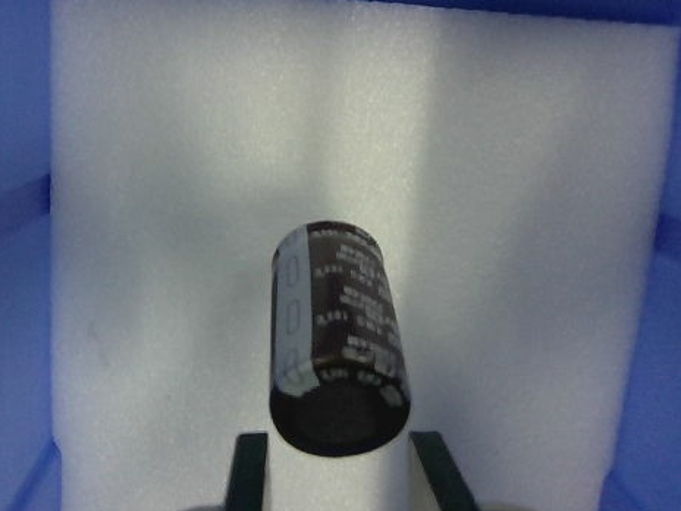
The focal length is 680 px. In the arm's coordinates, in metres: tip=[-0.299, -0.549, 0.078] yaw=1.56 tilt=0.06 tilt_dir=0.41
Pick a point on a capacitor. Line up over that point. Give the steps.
Capacitor: at (338, 400)
Going straight down, the gripper lands at: (322, 384)
Offset right in the picture ≈ -0.002 m
Offset up in the picture ≈ 0.027 m (as if seen from straight overhead; perspective puts the point's pixel below the landing spot)
Picture right, in the arm's axes = (cos(yaw), sin(yaw)) = (cos(1.56), sin(1.56)) = (0.011, 1.000)
Picture up, in the arm's axes = (-sin(yaw), cos(yaw)) = (-1.000, 0.011)
Move = offset right × picture right + offset up × picture up = -0.002 × (0.011, 1.000) + 0.027 × (-1.000, 0.011) = (-0.027, -0.002) m
Goal = tip + move = (-0.299, -0.549) + (-0.027, -0.002) = (-0.326, -0.551) m
Length of the move = √((-0.027)² + (-0.002)²) = 0.027 m
Lined up before the move (within 0.02 m)? 0.027 ≥ 0.02, so no
